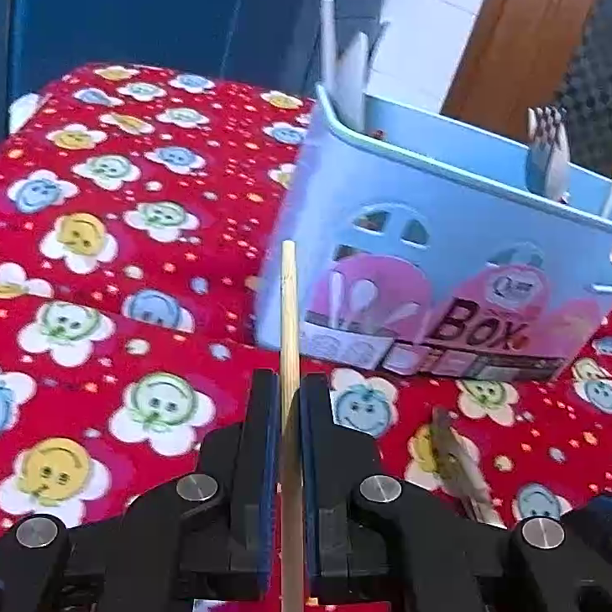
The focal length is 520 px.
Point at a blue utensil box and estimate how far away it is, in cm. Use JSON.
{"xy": [429, 262], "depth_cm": 20.8}
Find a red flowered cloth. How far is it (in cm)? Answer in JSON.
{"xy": [55, 357], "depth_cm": 19.9}
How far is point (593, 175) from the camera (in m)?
0.261
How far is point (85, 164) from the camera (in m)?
0.308
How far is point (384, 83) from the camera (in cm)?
159.1
